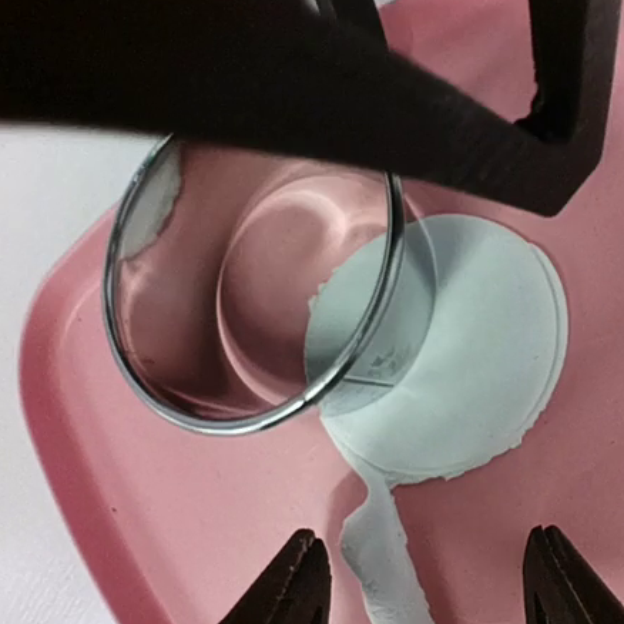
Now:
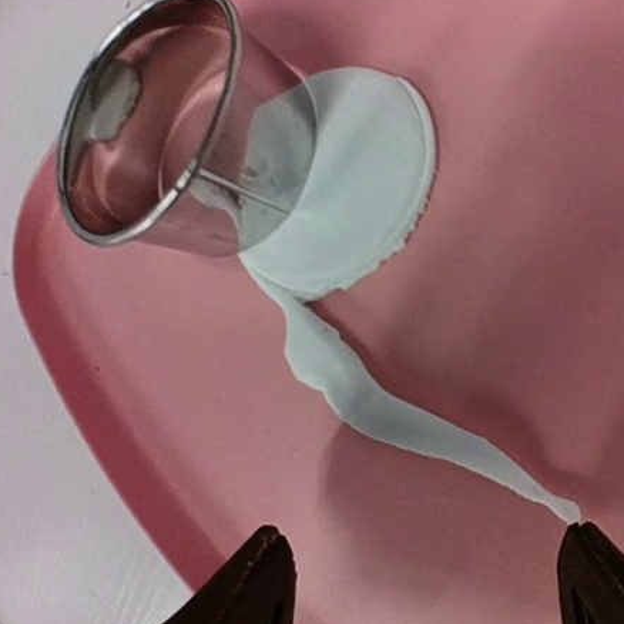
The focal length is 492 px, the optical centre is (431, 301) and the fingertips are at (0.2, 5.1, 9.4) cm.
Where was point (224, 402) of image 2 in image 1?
[249, 554]
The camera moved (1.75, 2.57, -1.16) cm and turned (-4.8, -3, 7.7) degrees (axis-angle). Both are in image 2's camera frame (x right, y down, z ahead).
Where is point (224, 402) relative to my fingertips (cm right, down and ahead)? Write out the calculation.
Same point in image 1: (249, 554)
Lens distortion: too large to triangulate
Depth ≈ 12.1 cm
Right of the camera ≈ -5.5 cm
Down from the camera ≈ 2.7 cm
Offset = (right, down, depth) − fingertips = (-5.5, 2.7, 12.1) − (0.2, 5.1, 9.4) = (-5.7, -2.4, 2.7) cm
Between the fingers? no
